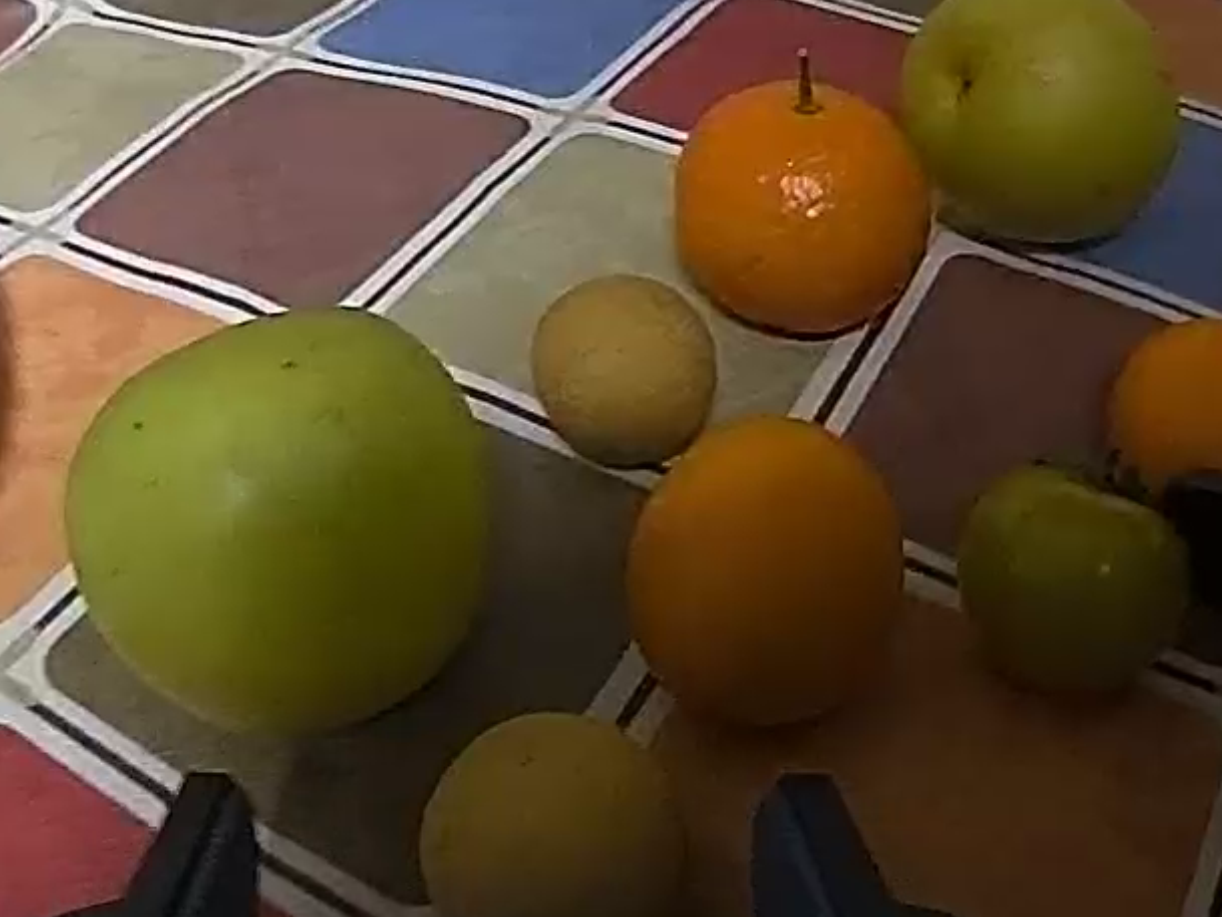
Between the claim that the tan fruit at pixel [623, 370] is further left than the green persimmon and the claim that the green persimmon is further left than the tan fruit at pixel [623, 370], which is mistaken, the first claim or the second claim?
the second claim
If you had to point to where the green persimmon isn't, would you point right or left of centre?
left
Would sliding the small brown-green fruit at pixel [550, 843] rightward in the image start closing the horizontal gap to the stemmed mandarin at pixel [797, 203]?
yes
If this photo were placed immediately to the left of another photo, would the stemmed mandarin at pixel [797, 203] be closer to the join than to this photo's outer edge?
yes
